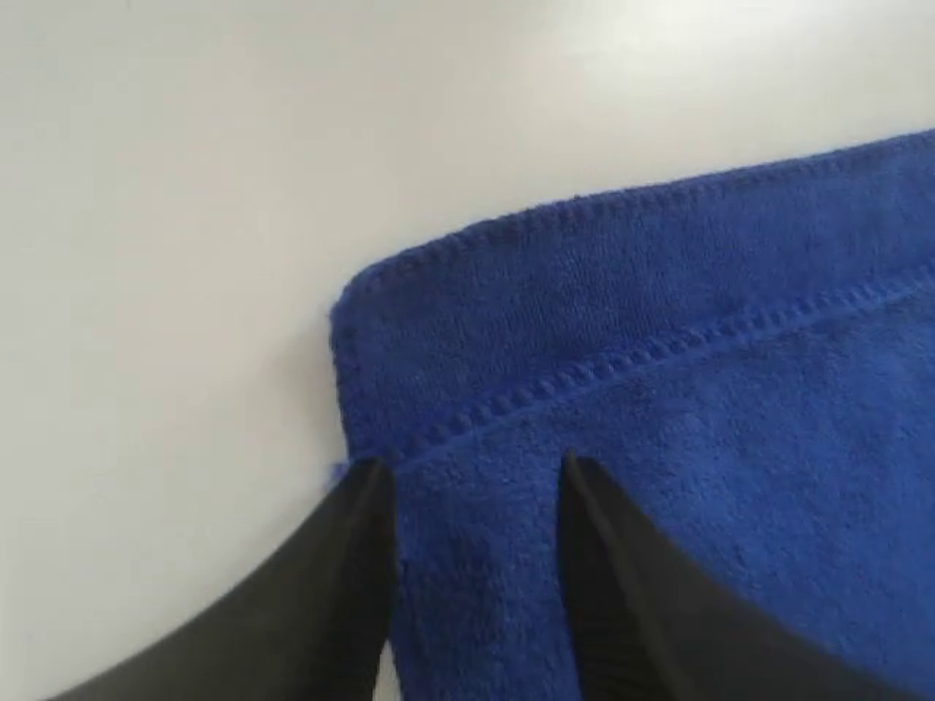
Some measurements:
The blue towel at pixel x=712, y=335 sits seventeen centimetres from the camera.
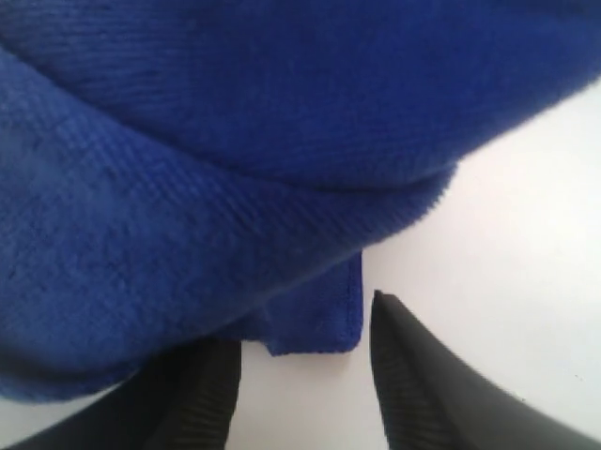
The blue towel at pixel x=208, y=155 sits seven centimetres from the camera.
